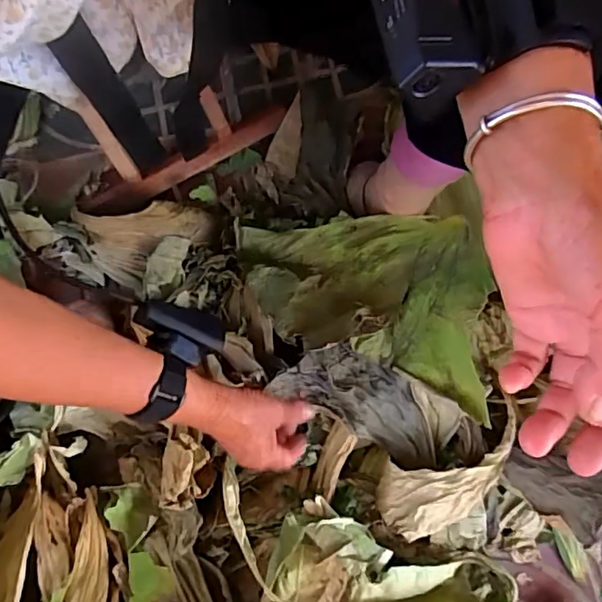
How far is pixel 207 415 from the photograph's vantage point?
16.66 inches

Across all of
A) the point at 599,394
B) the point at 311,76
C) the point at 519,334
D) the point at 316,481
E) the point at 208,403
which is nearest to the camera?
the point at 599,394

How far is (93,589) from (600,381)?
1.620 feet

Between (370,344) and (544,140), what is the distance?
1.136 ft

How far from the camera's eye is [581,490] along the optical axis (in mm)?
515

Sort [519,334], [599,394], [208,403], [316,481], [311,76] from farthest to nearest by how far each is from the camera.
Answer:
1. [311,76]
2. [316,481]
3. [208,403]
4. [519,334]
5. [599,394]

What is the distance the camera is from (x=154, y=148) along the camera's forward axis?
0.700 m

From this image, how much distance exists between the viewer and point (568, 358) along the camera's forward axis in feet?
0.828

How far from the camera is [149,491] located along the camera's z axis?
553 millimetres

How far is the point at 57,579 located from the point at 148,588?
9.0 centimetres

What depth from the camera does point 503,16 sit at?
0.226 metres

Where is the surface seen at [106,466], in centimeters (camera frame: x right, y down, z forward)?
(-23.2, 19.7, 62.6)

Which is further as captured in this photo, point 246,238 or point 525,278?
point 246,238

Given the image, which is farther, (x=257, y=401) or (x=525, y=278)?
(x=257, y=401)

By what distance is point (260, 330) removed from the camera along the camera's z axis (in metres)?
0.621

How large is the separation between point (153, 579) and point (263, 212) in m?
0.455

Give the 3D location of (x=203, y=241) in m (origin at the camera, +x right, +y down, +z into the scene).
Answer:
(-0.125, -0.077, 0.672)

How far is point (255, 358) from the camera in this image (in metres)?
0.603

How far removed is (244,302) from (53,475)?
28.4cm

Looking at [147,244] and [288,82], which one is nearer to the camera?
[147,244]

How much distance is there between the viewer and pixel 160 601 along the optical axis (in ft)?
1.662

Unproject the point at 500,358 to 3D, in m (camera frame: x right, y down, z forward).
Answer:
(0.232, 0.066, 0.609)

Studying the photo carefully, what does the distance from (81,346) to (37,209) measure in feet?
1.418
